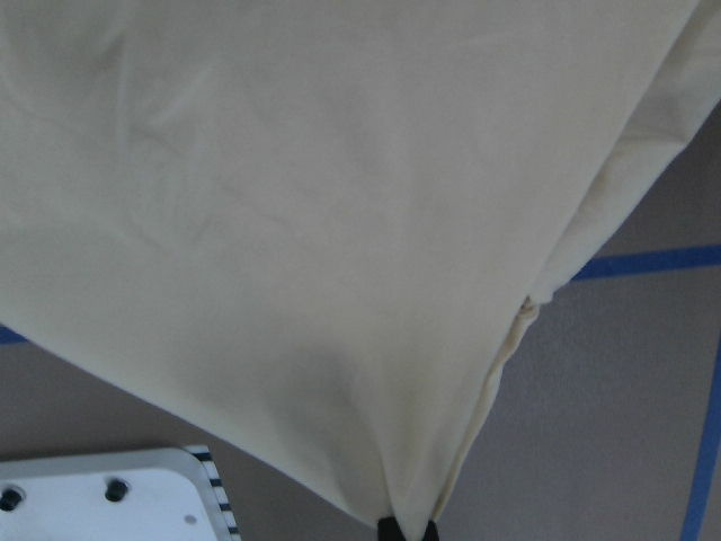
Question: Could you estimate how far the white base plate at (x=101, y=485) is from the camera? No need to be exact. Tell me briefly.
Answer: The white base plate at (x=101, y=485) appears at a camera distance of 11 inches.

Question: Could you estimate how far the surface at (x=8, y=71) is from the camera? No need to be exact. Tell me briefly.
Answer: The surface at (x=8, y=71) appears at a camera distance of 8 inches.

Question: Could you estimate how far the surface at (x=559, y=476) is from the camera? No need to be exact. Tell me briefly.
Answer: The surface at (x=559, y=476) appears at a camera distance of 11 inches.

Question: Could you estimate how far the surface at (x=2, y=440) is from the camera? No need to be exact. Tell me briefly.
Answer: The surface at (x=2, y=440) appears at a camera distance of 11 inches.

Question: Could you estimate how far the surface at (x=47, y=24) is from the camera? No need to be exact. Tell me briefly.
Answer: The surface at (x=47, y=24) appears at a camera distance of 7 inches.

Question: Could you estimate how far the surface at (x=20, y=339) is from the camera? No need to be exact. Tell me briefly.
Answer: The surface at (x=20, y=339) appears at a camera distance of 10 inches.

